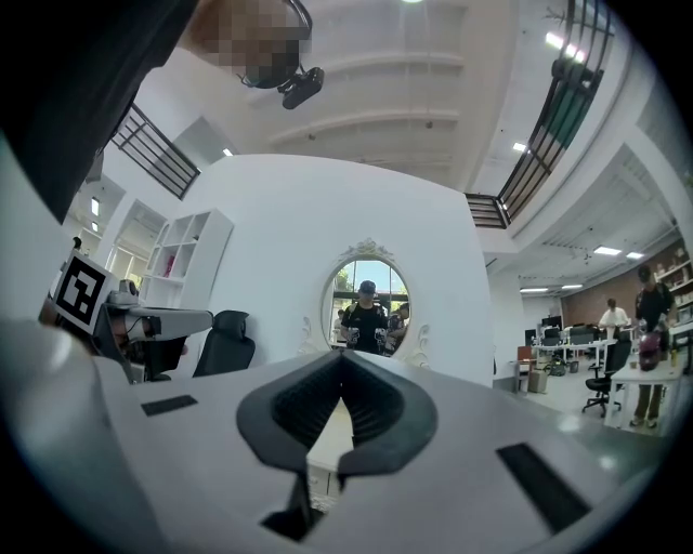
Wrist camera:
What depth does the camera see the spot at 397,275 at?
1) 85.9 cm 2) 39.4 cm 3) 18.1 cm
1

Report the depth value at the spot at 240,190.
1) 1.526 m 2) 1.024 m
1

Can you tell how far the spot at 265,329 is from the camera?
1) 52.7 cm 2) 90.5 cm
2

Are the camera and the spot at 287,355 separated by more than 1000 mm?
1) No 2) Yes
1

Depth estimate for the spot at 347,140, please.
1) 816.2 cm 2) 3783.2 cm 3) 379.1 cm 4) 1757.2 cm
3

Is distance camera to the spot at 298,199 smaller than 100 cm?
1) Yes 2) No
2

